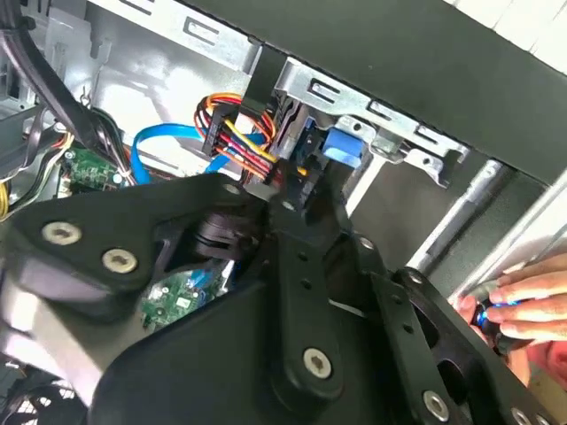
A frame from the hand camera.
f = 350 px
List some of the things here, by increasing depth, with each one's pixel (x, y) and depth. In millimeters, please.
- black cable: [16, 41]; 149 mm
- blue flat cable: [141, 174]; 156 mm
- multicolored wire bundle: [253, 158]; 160 mm
- black cable: [36, 129]; 218 mm
- black cable: [112, 129]; 233 mm
- blue flat cable: [220, 161]; 242 mm
- multicolored wire bundle: [50, 158]; 291 mm
- green circuit board: [84, 168]; 304 mm
- black cable: [35, 187]; 309 mm
- green circuit board: [169, 300]; 381 mm

